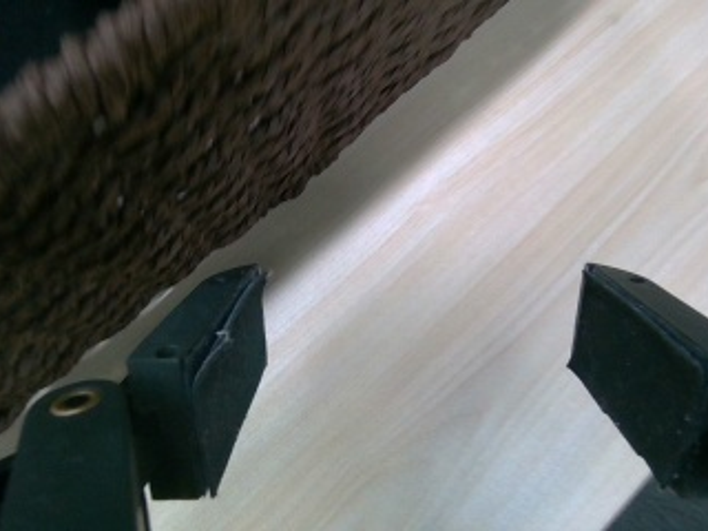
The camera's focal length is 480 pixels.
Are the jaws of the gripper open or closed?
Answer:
The jaws of the gripper are open.
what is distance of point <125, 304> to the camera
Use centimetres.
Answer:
~15.9 centimetres.
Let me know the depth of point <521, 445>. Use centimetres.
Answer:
~19.1 centimetres.
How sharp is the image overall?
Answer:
Somewhat soft and blurry
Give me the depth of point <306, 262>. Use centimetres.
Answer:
~19.0 centimetres.
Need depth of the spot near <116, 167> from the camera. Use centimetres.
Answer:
~9.5 centimetres.
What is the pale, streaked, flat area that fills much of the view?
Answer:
A light wood-grain surface
